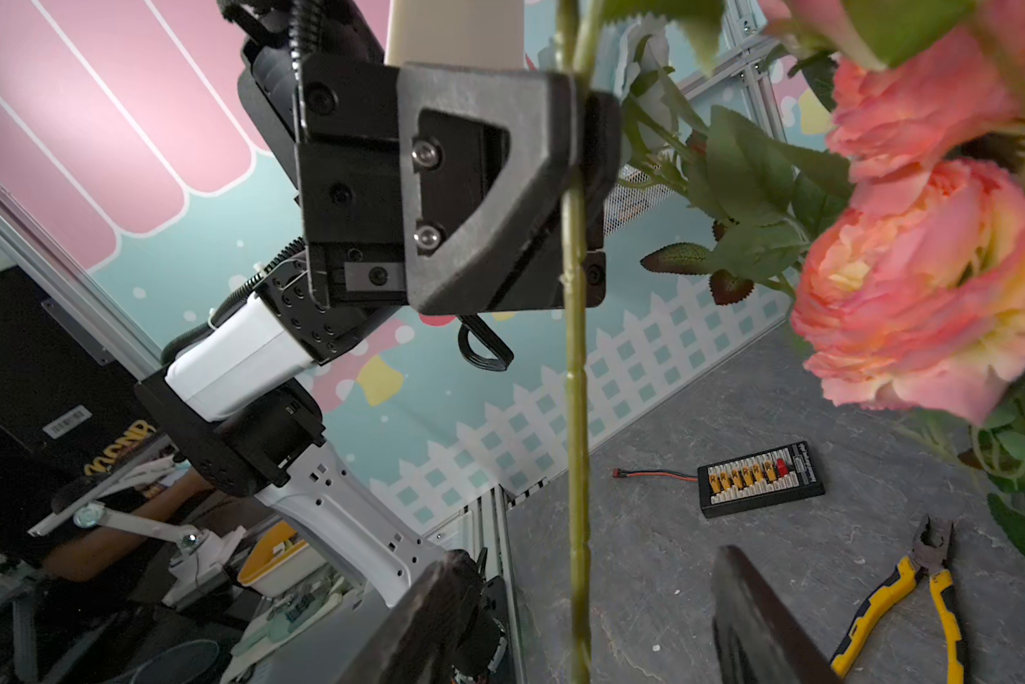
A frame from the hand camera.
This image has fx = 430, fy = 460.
**Question:** If an object at the centre and the black connector board at [773, 476] were listed from left to right, would the black connector board at [773, 476] be listed after or before the centre object?
**Answer:** after

**Question:** The black connector board at [773, 476] lands on which side, right or left, if the image is flipped side-to-side?
**Answer:** left

